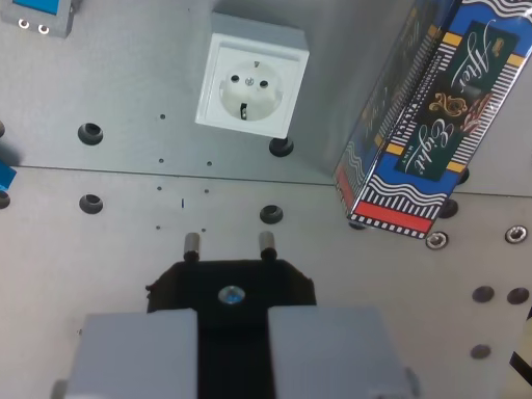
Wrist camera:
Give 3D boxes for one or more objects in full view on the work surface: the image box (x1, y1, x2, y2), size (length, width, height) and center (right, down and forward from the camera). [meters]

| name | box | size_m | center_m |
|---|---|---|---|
| white power socket | [195, 14, 310, 138] | [0.062, 0.059, 0.051] | [-0.011, -0.083, 0.405] |

